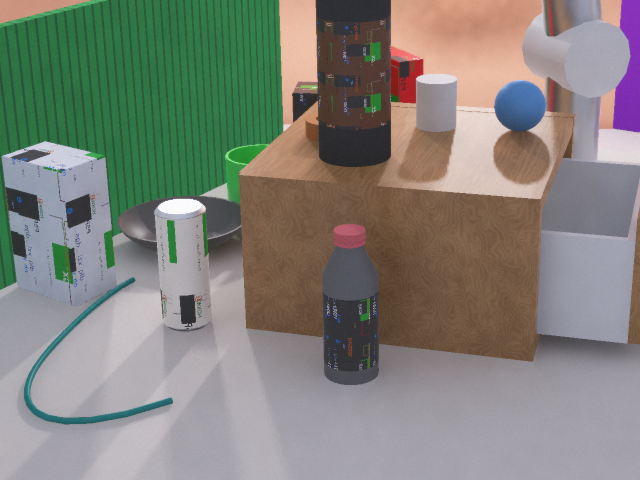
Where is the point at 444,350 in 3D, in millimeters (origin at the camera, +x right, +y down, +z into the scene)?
(127, 113, 1279)

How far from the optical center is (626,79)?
4.504m

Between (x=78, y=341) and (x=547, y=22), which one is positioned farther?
(x=547, y=22)

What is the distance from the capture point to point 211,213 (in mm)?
1619

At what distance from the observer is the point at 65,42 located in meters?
1.737

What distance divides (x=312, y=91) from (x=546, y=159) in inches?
16.04

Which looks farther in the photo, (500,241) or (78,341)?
(78,341)

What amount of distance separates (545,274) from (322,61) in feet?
1.016

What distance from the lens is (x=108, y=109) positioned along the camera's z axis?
1837 millimetres

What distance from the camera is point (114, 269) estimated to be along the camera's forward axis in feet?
4.716

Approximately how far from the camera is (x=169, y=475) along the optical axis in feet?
3.527

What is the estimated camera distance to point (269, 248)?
1.295 metres

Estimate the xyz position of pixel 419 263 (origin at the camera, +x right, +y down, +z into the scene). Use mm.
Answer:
(99, 23, 1251)

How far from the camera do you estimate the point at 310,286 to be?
129.7 centimetres

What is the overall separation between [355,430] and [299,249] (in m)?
0.226

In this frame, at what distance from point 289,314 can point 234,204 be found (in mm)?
323

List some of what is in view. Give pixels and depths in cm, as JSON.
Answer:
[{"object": "cylinder", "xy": [436, 102], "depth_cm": 138.6}]

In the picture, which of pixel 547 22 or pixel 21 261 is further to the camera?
pixel 547 22
